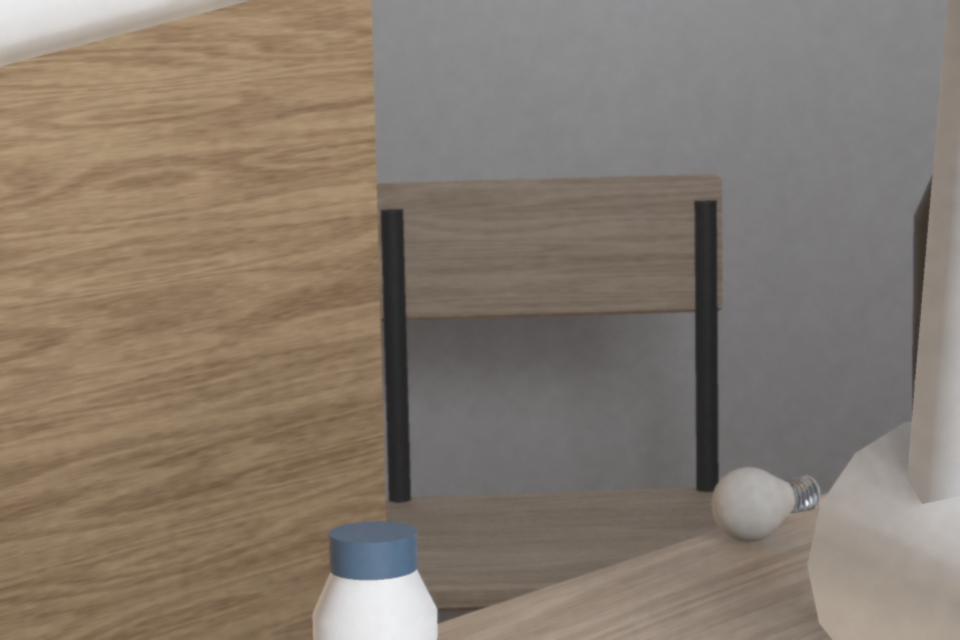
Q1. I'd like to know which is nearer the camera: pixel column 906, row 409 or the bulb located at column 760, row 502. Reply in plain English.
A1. Between the bulb located at column 760, row 502 and pixel column 906, row 409, the nearer to the camera turns out to be the bulb located at column 760, row 502.

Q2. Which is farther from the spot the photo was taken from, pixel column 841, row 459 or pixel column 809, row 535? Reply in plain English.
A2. Of pixel column 841, row 459 and pixel column 809, row 535, the one sitting further away is pixel column 841, row 459.

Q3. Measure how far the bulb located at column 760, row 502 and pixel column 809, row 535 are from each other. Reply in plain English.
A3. Between the bulb located at column 760, row 502 and pixel column 809, row 535, the distance is 0.04 metres.

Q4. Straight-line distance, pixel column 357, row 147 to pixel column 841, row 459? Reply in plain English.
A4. distance from pixel column 357, row 147 to pixel column 841, row 459 is roughly 2.38 metres

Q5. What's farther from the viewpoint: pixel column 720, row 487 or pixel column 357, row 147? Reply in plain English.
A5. Seen from the camera, of pixel column 720, row 487 and pixel column 357, row 147 the further one is pixel column 357, row 147.

